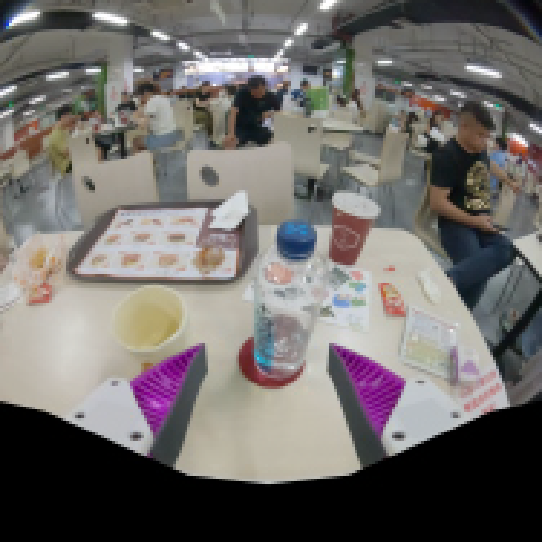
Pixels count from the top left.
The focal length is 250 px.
**Question:** How far away does the spot at x=139, y=260 sit from the point where this was shot?
**Answer:** 0.46 m

**Question:** Which is farther out, the table at x=76, y=367 or the spot at x=309, y=59?
**Answer:** The spot at x=309, y=59

**Question:** Q: distance between the spot at x=139, y=260 and the table at x=76, y=367?
**Answer:** 0.25 m

**Question:** Work out how far the spot at x=309, y=59 is from the spot at x=226, y=399.
**Answer:** 7.79 m

**Question:** Estimate the camera's range to the spot at x=416, y=171.
**Answer:** 3.67 m

**Question:** The spot at x=381, y=110 and the spot at x=410, y=165: distance?
**Answer:** 2.14 m

